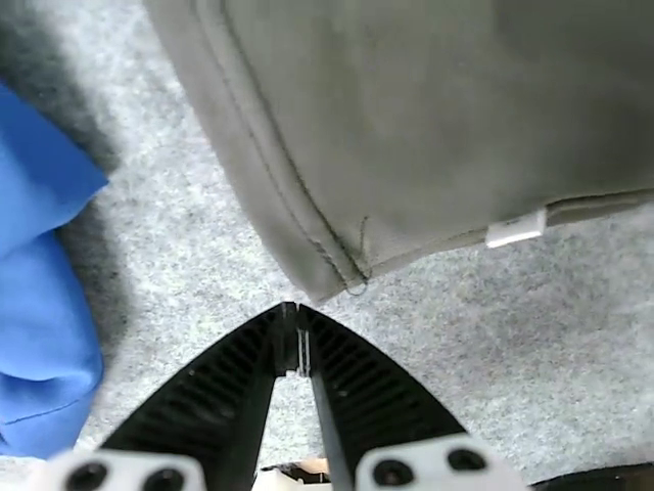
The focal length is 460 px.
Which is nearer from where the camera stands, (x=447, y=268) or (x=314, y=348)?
(x=314, y=348)

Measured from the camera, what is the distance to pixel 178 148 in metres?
0.142

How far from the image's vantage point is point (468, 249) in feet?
0.531

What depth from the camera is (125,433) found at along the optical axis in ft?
0.270

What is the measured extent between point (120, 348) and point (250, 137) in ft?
0.348

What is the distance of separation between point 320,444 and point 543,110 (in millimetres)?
167

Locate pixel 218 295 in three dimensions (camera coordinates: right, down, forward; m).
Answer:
(-0.035, 0.020, 0.172)

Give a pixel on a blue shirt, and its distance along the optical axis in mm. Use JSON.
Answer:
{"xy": [41, 308], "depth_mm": 143}

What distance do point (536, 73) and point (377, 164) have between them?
0.050 metres

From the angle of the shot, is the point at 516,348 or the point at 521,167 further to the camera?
the point at 516,348

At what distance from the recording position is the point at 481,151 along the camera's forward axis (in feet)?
0.460

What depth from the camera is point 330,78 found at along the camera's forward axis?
0.424 feet

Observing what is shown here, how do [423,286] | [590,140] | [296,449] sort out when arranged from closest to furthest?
[590,140] → [423,286] → [296,449]

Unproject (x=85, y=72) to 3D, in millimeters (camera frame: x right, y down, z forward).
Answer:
(-63, -46, 130)

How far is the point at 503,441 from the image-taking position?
217 millimetres

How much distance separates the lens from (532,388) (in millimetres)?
199

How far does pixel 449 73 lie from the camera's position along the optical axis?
13.0 cm

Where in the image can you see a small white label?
(516, 228)

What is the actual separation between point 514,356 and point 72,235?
173mm
